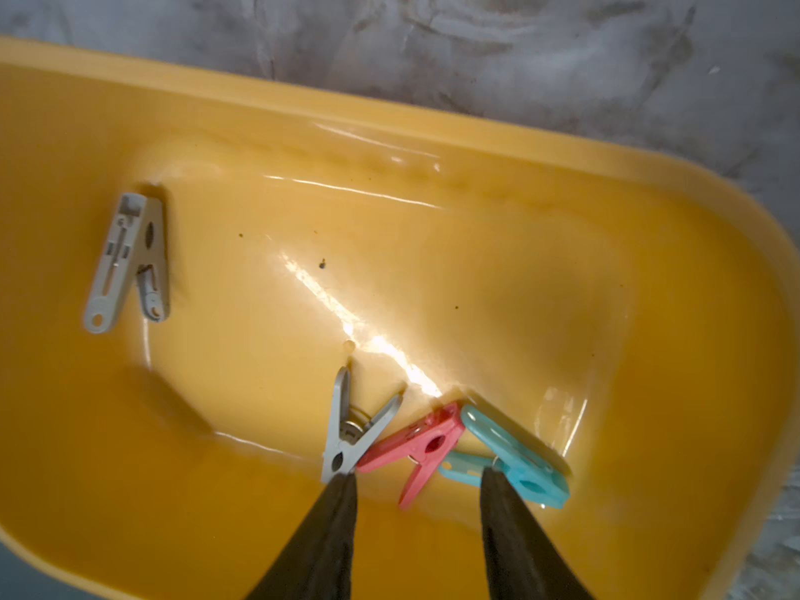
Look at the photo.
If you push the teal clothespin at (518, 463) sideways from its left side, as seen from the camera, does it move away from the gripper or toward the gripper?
Away from the gripper.
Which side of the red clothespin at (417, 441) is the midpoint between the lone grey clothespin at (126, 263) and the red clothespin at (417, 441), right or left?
Left.
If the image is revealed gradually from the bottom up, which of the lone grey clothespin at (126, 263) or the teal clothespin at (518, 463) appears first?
The teal clothespin.
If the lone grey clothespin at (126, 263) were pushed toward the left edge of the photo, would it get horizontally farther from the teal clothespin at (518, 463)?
Yes.
